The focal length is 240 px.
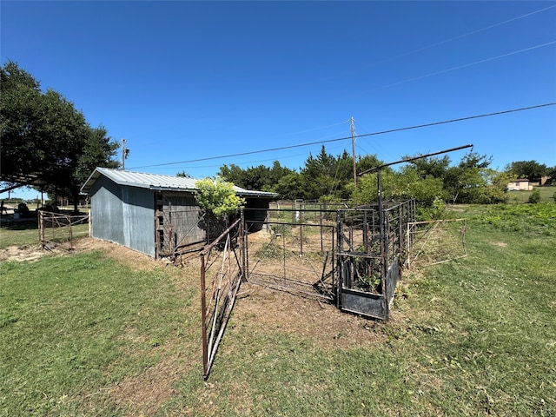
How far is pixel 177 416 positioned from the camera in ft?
8.25

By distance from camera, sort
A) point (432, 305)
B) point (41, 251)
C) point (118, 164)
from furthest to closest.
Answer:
point (118, 164), point (41, 251), point (432, 305)

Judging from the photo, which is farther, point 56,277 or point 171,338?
point 56,277

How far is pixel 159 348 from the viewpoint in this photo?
143 inches

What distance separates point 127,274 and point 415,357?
716 cm

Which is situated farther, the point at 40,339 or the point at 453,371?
the point at 40,339

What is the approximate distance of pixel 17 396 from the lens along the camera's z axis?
2756 millimetres

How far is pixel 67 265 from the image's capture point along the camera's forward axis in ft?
25.1

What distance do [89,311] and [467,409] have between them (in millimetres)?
6092

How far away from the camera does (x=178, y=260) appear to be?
8688 millimetres

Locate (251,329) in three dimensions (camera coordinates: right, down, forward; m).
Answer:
(-0.45, 2.06, 4.11)

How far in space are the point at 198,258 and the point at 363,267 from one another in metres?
6.24

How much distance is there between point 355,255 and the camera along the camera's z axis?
4266 mm

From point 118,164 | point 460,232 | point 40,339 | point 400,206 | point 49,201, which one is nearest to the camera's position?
point 40,339

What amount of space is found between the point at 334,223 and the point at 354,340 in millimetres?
12793

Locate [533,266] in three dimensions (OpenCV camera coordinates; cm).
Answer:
(725, 164, 686)

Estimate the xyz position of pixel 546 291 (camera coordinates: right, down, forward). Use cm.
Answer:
(581, 180, 525)

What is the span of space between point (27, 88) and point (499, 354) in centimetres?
2445

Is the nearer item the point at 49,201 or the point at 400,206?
the point at 400,206

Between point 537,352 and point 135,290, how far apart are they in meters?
7.42

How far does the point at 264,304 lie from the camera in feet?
16.5

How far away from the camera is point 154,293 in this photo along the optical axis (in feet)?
18.5

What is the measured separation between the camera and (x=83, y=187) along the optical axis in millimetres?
12445
